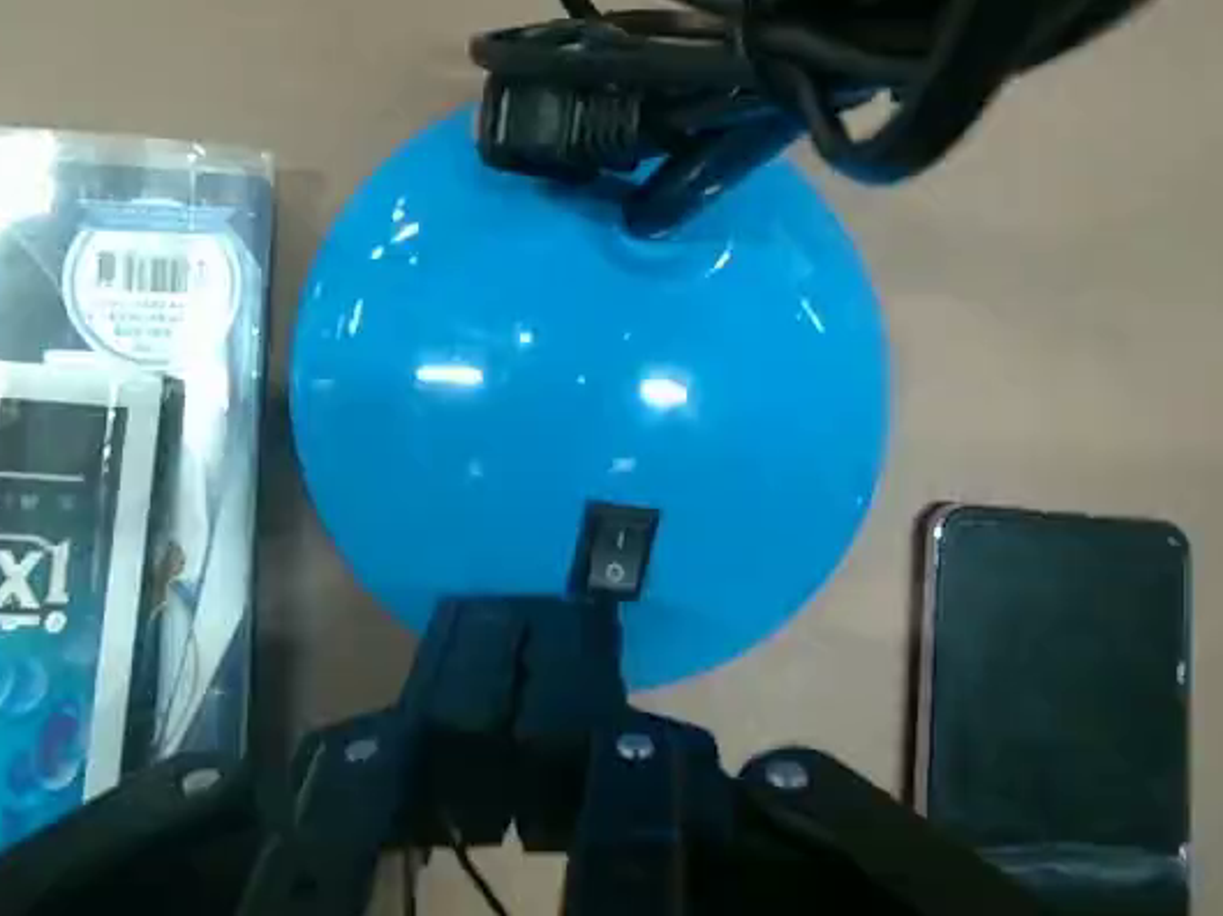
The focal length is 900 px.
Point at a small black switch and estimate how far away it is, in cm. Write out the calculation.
Position in the image: (618, 533)
Endpoints: (578, 543), (648, 558)
Size in the image = √((648 - 578)² + (558 - 543)²) = 72 px
Real size ≈ 1.4 cm
Depth = focal length × real size / size in the image = 900 × 1.4 / 72 = 17.5 cm
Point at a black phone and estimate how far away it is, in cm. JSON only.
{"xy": [1055, 616], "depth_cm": 22.3}
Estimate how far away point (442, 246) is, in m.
0.195
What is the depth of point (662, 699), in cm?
20.8
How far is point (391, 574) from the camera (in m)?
0.189
